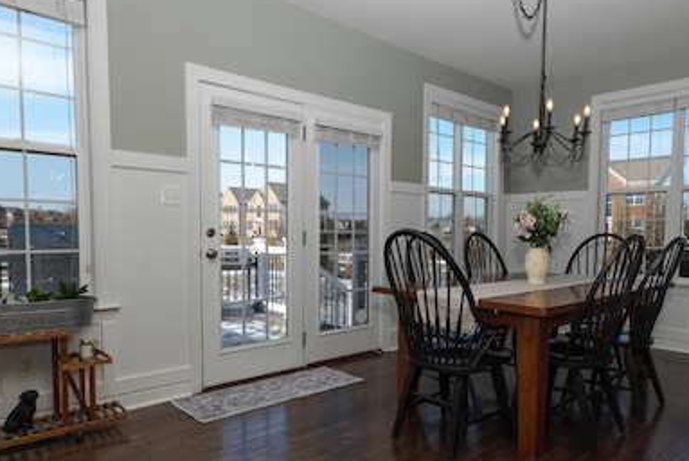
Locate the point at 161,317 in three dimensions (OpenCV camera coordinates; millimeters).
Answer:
(-1137, 560, 3290)

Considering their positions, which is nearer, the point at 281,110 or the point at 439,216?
the point at 281,110

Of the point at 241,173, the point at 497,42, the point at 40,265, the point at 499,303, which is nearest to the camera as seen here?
the point at 499,303

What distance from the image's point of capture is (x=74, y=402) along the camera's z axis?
3.01m

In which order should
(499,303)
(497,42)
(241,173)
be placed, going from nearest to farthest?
1. (499,303)
2. (241,173)
3. (497,42)

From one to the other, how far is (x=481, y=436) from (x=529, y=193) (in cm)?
356

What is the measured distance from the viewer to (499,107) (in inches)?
220

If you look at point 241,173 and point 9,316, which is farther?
point 241,173

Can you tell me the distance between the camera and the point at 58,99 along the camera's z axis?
9.93 feet

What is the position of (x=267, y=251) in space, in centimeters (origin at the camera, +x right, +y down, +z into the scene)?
(-55, 16, 379)

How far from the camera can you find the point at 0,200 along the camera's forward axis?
284cm

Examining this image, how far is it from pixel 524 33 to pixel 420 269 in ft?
8.56

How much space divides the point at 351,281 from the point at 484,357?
194 cm

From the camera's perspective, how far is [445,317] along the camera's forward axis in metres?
2.53

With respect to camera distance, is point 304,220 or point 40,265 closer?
point 40,265

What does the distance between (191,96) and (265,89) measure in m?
0.55

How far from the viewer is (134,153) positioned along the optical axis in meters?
3.17

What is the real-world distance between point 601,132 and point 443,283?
8.84ft

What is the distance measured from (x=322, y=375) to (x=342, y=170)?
5.45 ft

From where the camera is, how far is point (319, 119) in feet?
13.2

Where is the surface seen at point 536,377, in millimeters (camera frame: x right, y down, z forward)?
(930, 706, 2298)

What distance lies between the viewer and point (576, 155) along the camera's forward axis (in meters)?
5.09

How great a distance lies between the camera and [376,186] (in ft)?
14.5
